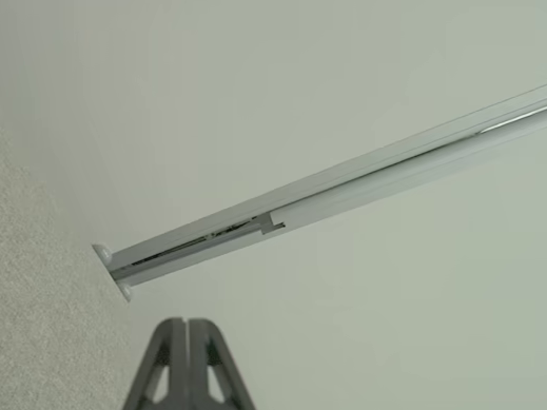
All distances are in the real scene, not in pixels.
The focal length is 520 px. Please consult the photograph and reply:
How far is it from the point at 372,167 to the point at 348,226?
95 mm

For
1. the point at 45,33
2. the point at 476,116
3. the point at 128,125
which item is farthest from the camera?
the point at 476,116

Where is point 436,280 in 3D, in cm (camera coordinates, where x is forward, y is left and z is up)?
(87.6, -26.6, -12.6)

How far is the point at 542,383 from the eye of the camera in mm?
991

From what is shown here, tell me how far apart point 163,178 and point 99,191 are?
0.319ft

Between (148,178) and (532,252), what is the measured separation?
24.26 inches

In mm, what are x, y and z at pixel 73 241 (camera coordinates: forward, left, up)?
(399, 159, -28)

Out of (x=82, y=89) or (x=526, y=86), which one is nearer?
(x=82, y=89)

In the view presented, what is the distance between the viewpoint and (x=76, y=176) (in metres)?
0.733

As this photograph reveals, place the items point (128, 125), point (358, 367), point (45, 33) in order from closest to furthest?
point (45, 33) < point (128, 125) < point (358, 367)

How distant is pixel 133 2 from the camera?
66.0 centimetres

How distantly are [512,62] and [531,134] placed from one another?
107 millimetres

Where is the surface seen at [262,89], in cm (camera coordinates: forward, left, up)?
(72.4, 1.5, 15.1)

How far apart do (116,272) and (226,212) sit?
0.673 ft

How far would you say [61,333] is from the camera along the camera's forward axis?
0.307m

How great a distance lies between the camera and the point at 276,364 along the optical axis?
90.8 cm

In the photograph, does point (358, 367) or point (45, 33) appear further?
point (358, 367)

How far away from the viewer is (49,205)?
0.386 meters

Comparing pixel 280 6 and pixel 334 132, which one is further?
pixel 334 132

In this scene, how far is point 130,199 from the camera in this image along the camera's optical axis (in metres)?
0.759

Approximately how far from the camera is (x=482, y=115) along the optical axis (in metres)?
0.780

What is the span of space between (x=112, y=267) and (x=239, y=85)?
1.109 ft

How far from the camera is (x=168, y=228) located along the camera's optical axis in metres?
0.785
